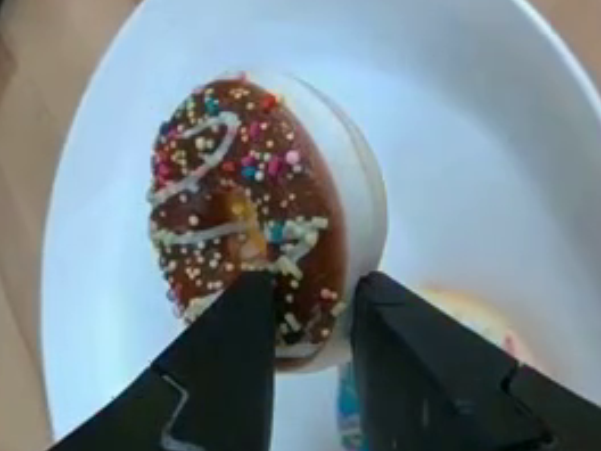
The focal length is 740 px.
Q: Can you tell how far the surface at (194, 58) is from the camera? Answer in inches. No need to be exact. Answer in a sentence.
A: The estimated depth of the surface at (194, 58) from the camera is 9 inches.
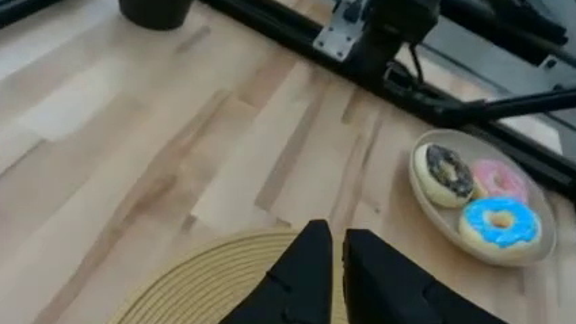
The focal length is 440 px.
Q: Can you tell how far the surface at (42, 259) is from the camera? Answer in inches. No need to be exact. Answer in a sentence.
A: The estimated depth of the surface at (42, 259) from the camera is 13 inches.
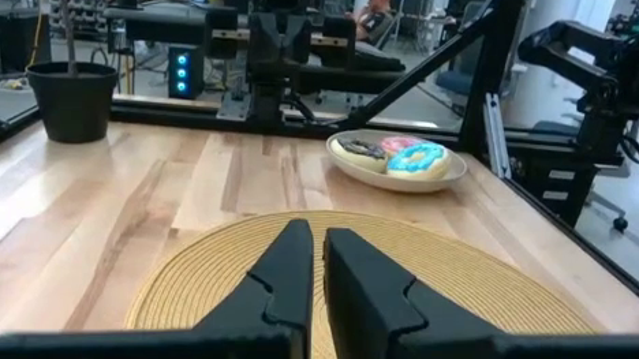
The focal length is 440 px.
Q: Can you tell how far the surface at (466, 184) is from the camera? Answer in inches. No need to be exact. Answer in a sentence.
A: The estimated depth of the surface at (466, 184) from the camera is 20 inches.
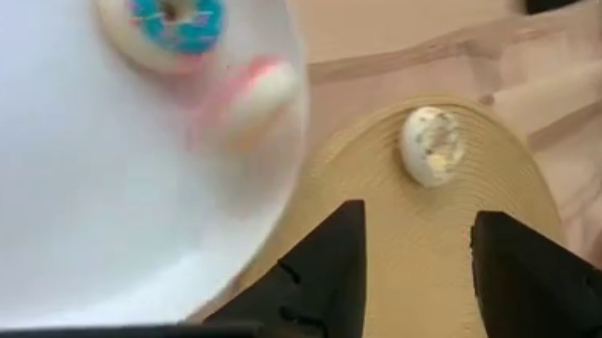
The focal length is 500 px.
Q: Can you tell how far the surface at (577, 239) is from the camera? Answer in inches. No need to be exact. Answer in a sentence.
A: The estimated depth of the surface at (577, 239) from the camera is 18 inches.
